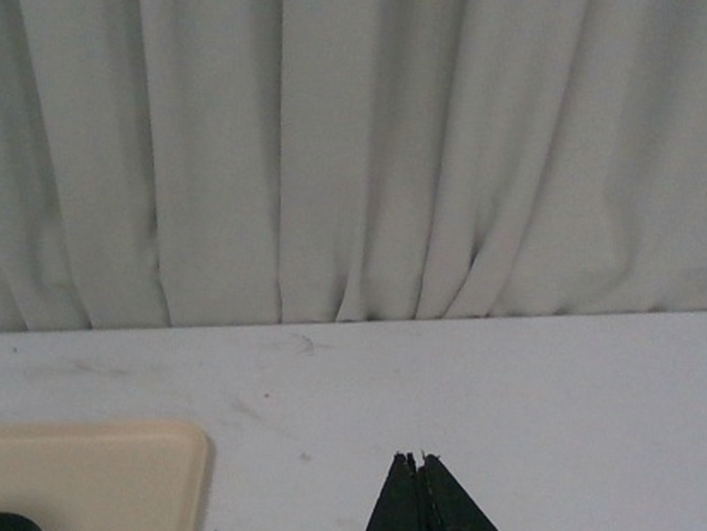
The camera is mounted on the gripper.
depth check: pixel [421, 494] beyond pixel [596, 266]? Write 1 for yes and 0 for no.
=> 0
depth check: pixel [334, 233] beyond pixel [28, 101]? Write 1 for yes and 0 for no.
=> 1
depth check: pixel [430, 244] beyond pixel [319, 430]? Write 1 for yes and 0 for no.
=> 1
